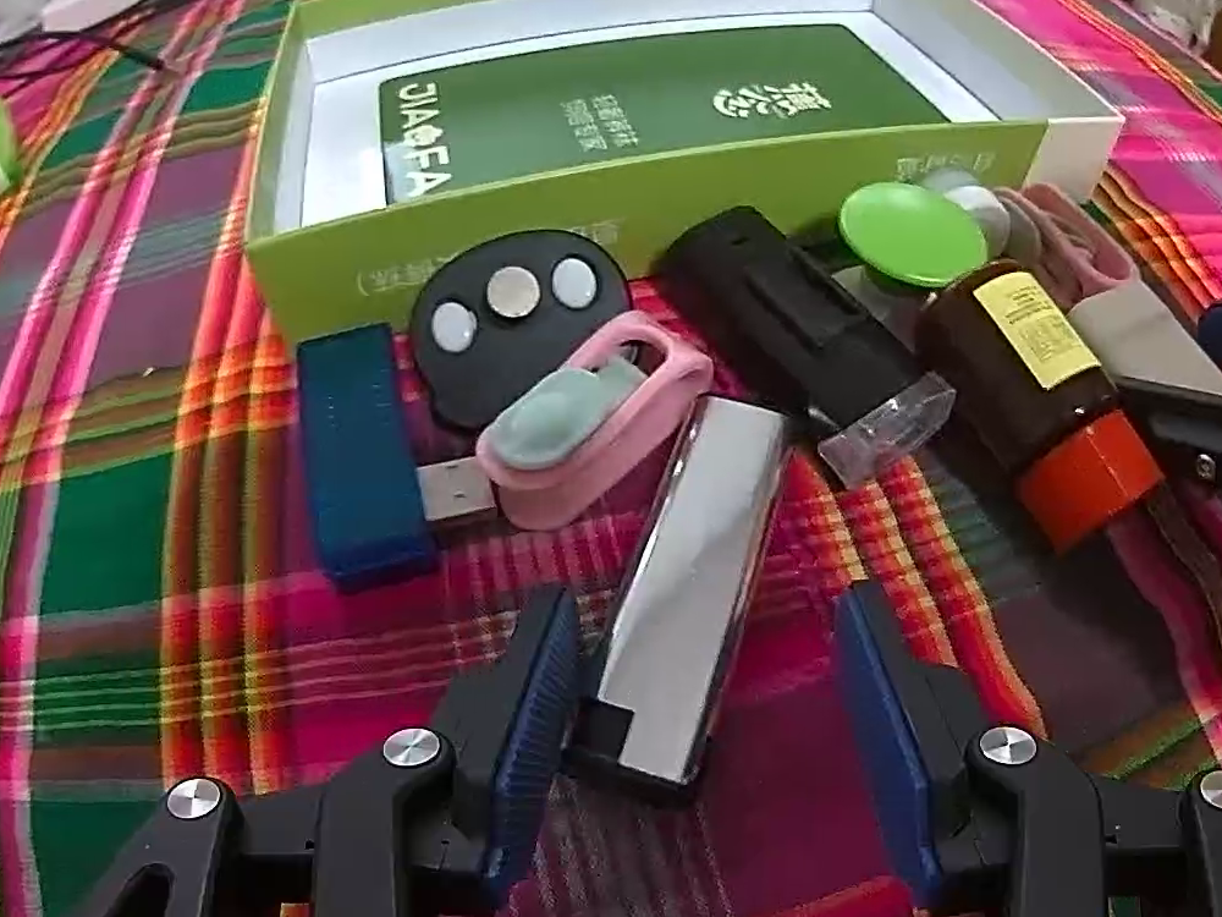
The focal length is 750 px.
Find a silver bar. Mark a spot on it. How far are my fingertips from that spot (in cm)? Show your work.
Where the fingertips would meet: pixel (700, 604), depth ≈ 13.1 cm
Silver bar: pixel (692, 555), depth ≈ 12.7 cm
Ahead = object depth − fingertip depth = 12.7 − 13.1 = -0.4 cm
Right of the fingertips ≈ -0.1 cm
Down from the fingertips ≈ -1.0 cm
Straight-line distance = √(ahead² + right² + down²) = √((-0.4)² + (-0.1)² + (-1.0)²) = 1.1 cm
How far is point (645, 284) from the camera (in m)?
0.18
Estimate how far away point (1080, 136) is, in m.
0.19
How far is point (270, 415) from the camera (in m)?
0.15
